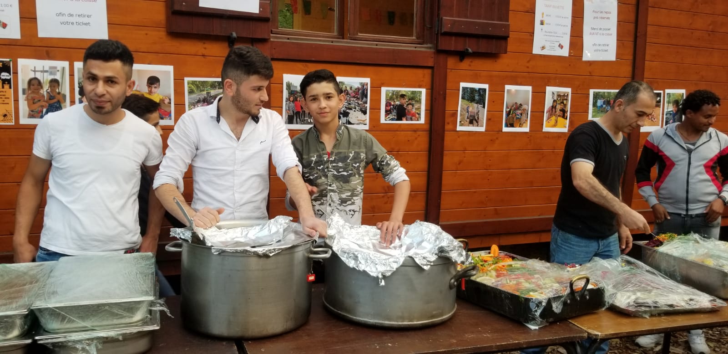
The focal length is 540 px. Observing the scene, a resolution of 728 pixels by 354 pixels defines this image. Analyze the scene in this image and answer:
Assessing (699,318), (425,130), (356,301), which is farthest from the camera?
(425,130)

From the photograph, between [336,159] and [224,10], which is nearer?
[336,159]

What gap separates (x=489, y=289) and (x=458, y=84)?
2.37 metres

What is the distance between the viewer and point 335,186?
9.15 feet

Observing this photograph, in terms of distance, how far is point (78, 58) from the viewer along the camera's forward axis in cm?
320

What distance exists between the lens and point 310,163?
9.15ft

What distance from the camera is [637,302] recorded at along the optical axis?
231cm

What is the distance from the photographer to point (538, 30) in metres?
4.50

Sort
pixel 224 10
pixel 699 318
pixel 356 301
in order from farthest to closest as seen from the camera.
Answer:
pixel 224 10 → pixel 699 318 → pixel 356 301

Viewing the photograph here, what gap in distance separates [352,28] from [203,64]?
1.12 metres

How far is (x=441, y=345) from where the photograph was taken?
6.19ft

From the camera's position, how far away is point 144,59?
333 centimetres

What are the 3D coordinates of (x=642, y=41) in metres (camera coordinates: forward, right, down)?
(4.84, 2.51, -1.22)

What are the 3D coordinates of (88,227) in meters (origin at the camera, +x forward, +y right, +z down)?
(2.14, -1.10, 0.20)

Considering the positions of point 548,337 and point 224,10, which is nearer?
point 548,337

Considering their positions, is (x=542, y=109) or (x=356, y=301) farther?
(x=542, y=109)

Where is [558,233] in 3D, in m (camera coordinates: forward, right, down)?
(3.25, 1.18, 0.34)

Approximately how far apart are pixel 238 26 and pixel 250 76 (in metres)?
1.33

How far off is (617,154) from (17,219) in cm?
305

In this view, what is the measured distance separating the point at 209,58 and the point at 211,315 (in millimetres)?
2150

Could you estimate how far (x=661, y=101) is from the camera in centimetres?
508

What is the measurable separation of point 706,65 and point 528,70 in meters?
2.10

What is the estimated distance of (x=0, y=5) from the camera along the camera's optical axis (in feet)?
9.86
